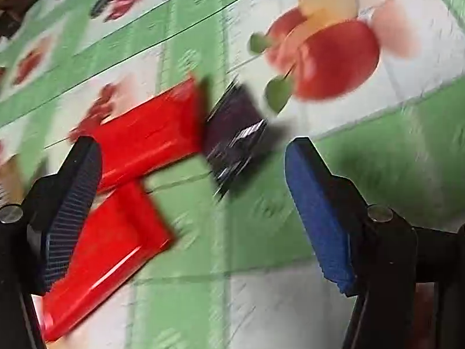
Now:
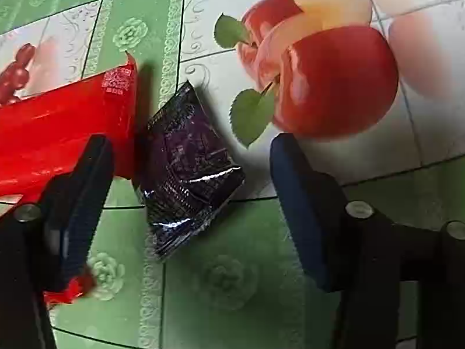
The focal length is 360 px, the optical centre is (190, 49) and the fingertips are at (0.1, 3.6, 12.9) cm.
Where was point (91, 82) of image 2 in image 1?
[160, 98]
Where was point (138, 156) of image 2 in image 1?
[203, 138]
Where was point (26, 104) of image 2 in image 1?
[109, 125]
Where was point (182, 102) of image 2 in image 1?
[231, 96]
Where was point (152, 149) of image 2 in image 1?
[209, 131]
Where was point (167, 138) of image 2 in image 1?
[221, 121]
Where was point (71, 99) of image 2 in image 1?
[146, 113]
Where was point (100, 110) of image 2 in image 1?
[169, 115]
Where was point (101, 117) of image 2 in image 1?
[170, 120]
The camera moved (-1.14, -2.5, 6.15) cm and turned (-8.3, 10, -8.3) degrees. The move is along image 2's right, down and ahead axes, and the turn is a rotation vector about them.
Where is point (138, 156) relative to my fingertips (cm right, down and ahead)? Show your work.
Match in image 1: (203, 138)
Lens distortion: small
With the camera's turn undone = (203, 138) rotated by (8.3, -10, 8.3) degrees = (131, 81)
Parallax in y = 81 - 156 = -75 px
Pixels from centre = 81 - 49 = 32 px
Depth = (focal length · move down - pixels from centre · move ahead) / parallax = (360 · (-2.5) - 32 · 6.15) / (-75) = (-900 - 196.8) / (-75) = -1096.8 / (-75) = 14.6 cm
Right of the camera ≈ -2.2 cm
Down from the camera ≈ 4.6 cm
Offset = (right, down, depth) - fingertips = (-2.2, 4.6, 14.6) - (0.1, 3.6, 12.9) = (-2.3, 1.0, 1.7) cm
Between the fingers? maybe
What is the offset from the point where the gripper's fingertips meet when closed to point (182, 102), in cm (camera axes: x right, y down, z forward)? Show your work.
Match in image 1: (231, 96)
Lens distortion: small
With the camera's turn undone = (231, 96) rotated by (8.3, -10, 8.3) degrees = (165, 44)
Parallax in y = 44 - 102 = -58 px
Pixels from centre = 44 - 49 = -5 px
Depth = (focal length · move down - pixels from centre · move ahead) / parallax = (360 · (-2.5) - (-5) · 6.15) / (-58) = (-900 - (-30.75)) / (-58) = -869.25 / (-58) = 15.0 cm
Right of the camera = (x - centre x) · depth / focal length = (182 - 190) · 15.0 / 360 = -0.3 cm
Down from the camera = (y - centre y) · depth / focal length = (102 - 49) · 15.0 / 360 = 2.2 cm
Offset = (right, down, depth) - fingertips = (-0.3, 2.2, 15.0) - (0.1, 3.6, 12.9) = (-0.4, -1.4, 2.1) cm
Between the fingers? no
